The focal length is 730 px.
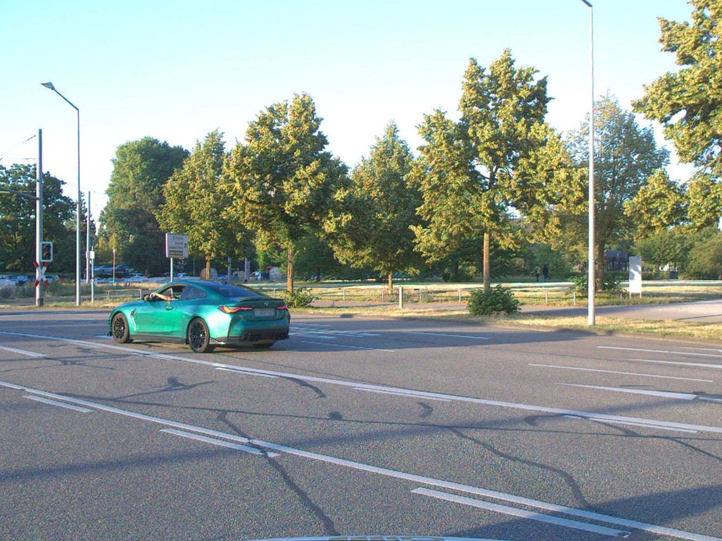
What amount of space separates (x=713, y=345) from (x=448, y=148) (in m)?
10.5

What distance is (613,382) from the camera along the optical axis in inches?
434

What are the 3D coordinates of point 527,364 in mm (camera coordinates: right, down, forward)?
(2973, 1598, 13060)

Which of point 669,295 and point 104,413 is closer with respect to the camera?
point 104,413

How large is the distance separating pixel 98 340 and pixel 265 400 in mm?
9442

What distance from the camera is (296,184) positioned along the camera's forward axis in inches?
1237

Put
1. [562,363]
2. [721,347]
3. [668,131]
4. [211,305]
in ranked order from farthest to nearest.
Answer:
1. [668,131]
2. [721,347]
3. [211,305]
4. [562,363]

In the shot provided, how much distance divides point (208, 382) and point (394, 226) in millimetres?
27944

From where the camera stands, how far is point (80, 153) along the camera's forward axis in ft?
121

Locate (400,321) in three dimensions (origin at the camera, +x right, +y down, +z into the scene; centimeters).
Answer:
(139, 168, 2550)

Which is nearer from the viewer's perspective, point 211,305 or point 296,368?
point 296,368

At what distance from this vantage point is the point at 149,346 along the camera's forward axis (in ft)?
51.1

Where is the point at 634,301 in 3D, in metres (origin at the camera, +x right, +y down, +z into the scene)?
(12.10, 1.32, 32.52)

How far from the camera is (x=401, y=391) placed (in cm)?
977

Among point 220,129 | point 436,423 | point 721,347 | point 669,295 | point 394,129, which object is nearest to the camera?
point 436,423

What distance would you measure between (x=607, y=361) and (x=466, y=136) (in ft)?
45.7

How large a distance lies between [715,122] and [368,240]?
16877mm

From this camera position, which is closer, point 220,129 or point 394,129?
point 394,129

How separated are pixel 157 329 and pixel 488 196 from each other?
14026 millimetres

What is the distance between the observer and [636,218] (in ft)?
70.4

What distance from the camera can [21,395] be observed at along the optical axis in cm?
911

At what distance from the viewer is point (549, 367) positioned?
12.6 m

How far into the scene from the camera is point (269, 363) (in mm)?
12728
